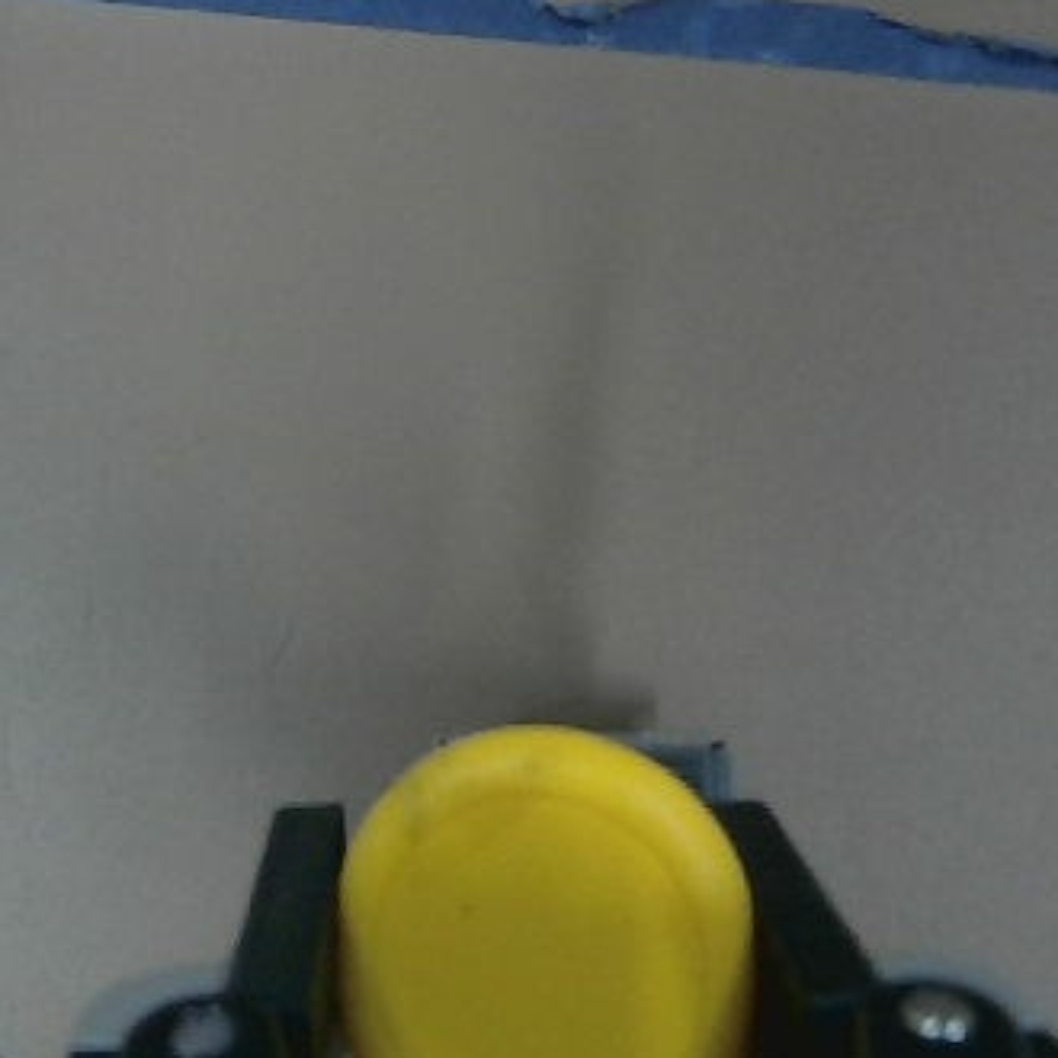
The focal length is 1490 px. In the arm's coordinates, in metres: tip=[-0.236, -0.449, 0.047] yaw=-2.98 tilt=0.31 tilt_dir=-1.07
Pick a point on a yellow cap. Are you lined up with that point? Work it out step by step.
Yellow cap: at (556, 918)
Spot straight below the gripper: (520, 895)
Error right in the image ≈ 0.004 m
Error up in the image ≈ 0.002 m
Image right, in the arm's axes = (cos(yaw), sin(yaw)) = (cos(-2.98), sin(-2.98)) = (-0.987, -0.161)
Image up, in the arm's axes = (-sin(yaw), cos(yaw)) = (0.161, -0.987)
Move = error right × image right + error up × image up = 0.004 × (-0.987, -0.161) + 0.002 × (0.161, -0.987) = (-0.004, -0.003) m
Goal = tip + move = (-0.236, -0.449) + (-0.004, -0.003) = (-0.240, -0.452) m
Distance to move = √((-0.004)² + (-0.003)²) = 0.005 m
Lined up (within 0.02 m)? 0.005 < 0.02, so yes
